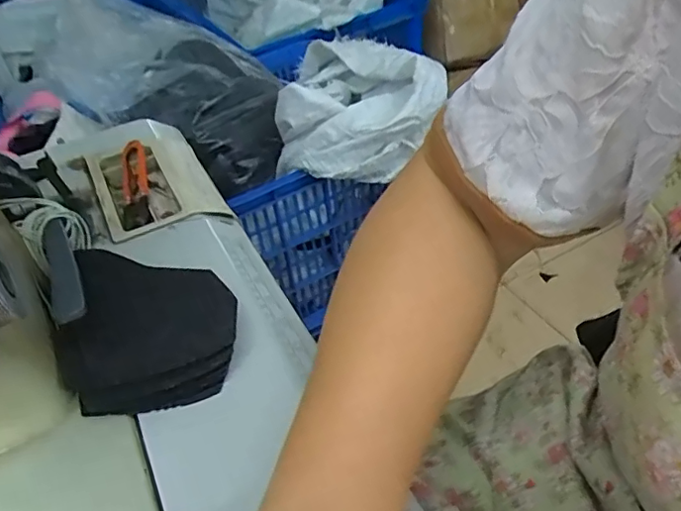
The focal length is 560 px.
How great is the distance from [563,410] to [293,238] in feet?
1.55

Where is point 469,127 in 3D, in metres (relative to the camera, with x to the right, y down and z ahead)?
(0.063, -0.063, 0.275)

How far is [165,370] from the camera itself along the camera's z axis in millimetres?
336

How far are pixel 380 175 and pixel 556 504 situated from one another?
49.2cm

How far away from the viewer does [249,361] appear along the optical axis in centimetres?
36.3

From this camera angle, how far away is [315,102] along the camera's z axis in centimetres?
71.7

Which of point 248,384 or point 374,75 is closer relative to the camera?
point 248,384

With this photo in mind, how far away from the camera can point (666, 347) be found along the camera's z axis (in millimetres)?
211

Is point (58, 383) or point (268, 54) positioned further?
point (268, 54)

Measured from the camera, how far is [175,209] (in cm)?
50.8

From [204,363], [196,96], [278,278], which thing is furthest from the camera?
[278,278]

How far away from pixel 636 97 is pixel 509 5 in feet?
5.13

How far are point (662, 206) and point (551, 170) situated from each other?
0.159ft

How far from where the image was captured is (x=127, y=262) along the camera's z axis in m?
0.39

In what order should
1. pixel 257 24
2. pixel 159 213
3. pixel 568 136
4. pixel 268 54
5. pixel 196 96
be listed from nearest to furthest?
pixel 568 136, pixel 159 213, pixel 196 96, pixel 268 54, pixel 257 24

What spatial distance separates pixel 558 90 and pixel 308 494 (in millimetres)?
205

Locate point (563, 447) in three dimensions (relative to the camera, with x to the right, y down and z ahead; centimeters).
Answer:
(16.8, 14.4, 42.4)

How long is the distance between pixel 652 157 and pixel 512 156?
0.06m

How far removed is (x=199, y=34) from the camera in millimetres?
803

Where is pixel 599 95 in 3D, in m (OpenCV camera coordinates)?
(0.106, -0.066, 0.230)

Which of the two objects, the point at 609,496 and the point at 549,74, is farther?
the point at 609,496

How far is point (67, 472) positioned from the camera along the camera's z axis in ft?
1.04

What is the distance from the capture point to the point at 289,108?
0.74 m
